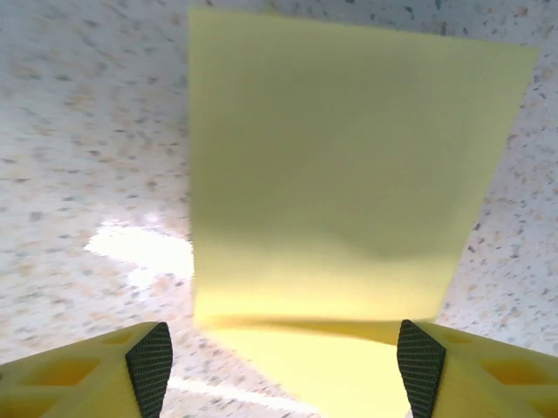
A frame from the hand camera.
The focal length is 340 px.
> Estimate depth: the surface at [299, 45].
0.117 metres.
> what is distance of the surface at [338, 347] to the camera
0.158 metres.
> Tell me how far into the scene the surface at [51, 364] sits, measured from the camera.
0.068 metres.
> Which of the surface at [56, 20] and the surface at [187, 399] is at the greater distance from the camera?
The surface at [187, 399].
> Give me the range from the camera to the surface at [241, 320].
0.151 metres.
